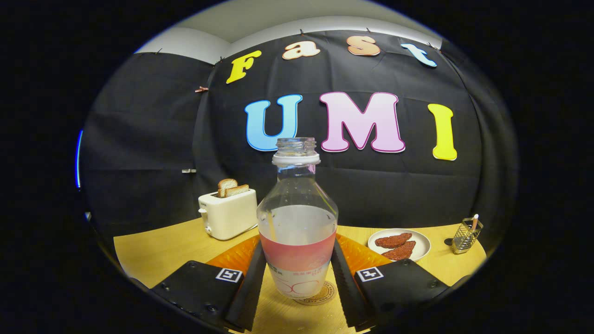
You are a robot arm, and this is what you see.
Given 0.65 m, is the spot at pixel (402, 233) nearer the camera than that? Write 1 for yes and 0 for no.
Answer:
1
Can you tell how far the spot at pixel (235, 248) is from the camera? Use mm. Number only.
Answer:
102
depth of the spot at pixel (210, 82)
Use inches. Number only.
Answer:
33.7
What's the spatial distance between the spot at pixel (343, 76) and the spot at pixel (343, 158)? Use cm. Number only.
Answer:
42.5
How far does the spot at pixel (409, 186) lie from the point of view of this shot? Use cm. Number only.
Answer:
47.0
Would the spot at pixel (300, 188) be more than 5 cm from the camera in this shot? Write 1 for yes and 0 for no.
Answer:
1
